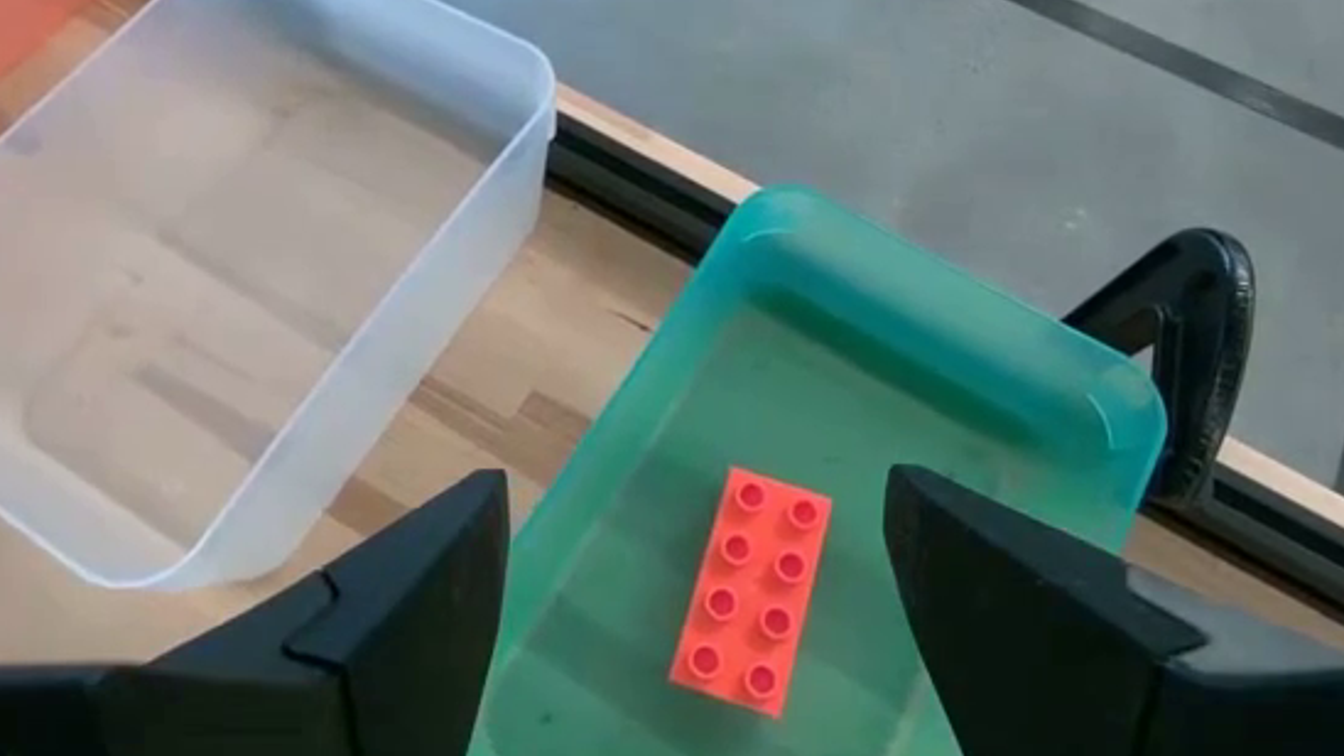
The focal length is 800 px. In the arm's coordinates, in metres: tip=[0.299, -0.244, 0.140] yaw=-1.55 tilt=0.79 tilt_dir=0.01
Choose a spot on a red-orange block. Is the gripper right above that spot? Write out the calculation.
Red-orange block: at (732, 663)
Going straight down, the gripper lands at: (658, 624)
Error right in the picture ≈ 0.019 m
Error up in the picture ≈ -0.013 m
Picture right, in the arm's axes = (cos(yaw), sin(yaw)) = (cos(-1.55), sin(-1.55)) = (0.021, -1.000)
Picture up, in the arm's axes = (-sin(yaw), cos(yaw)) = (1.000, 0.021)
Move = error right · picture right + error up · picture up = 0.019 · (0.021, -1.000) + (-0.013) · (1.000, 0.021) = (-0.013, -0.019) m
Goal = tip + move = (0.299, -0.244) + (-0.013, -0.019) = (0.286, -0.263) m
Distance to move = √((-0.013)² + (-0.019)²) = 0.023 m
Lined up (within 0.02 m)? 0.023 ≥ 0.02, so no
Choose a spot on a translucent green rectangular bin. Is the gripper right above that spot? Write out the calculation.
Translucent green rectangular bin: at (842, 362)
Going straight down, the gripper lands at: (658, 624)
Error right in the picture ≈ 0.065 m
Error up in the picture ≈ 0.087 m
Picture right, in the arm's axes = (cos(yaw), sin(yaw)) = (cos(-1.55), sin(-1.55)) = (0.021, -1.000)
Picture up, in the arm's axes = (-sin(yaw), cos(yaw)) = (1.000, 0.021)
Move = error right · picture right + error up · picture up = 0.065 · (0.021, -1.000) + 0.087 · (1.000, 0.021) = (0.088, -0.063) m
Goal = tip + move = (0.299, -0.244) + (0.088, -0.063) = (0.387, -0.307) m
Distance to move = √(0.088² + (-0.063)²) = 0.108 m
Lined up (within 0.02 m)? 0.108 ≥ 0.02, so no
